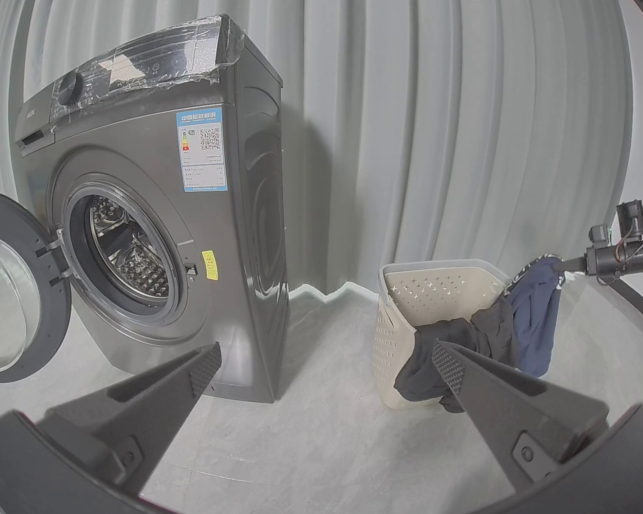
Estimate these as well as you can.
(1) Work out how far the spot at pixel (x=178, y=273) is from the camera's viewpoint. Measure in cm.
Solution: 37 centimeters, roughly.
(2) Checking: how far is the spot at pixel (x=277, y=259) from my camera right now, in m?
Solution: I'd say 0.62 meters.
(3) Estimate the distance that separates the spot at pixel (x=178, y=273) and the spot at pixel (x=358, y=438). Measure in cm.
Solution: Around 58 centimeters.
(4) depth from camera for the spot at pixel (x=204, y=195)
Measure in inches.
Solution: Depth: 11 inches.
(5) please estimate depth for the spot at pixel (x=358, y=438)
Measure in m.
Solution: Close to 0.51 meters.
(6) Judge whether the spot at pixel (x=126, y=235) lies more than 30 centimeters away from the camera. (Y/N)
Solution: Y
